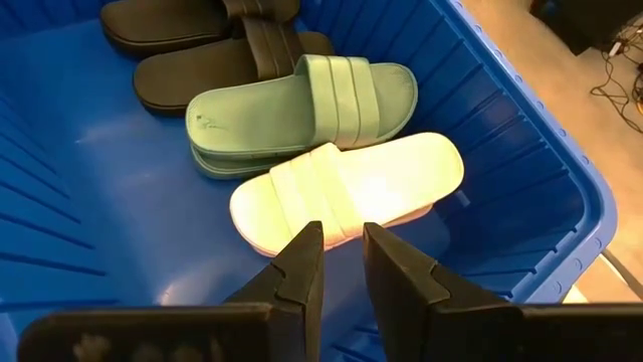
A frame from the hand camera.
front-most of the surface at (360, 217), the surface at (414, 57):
surface at (360, 217)
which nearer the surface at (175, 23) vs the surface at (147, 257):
surface at (147, 257)
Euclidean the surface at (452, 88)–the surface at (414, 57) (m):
0.060
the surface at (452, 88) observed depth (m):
0.361
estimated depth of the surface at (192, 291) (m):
0.365
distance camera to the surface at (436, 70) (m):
0.368
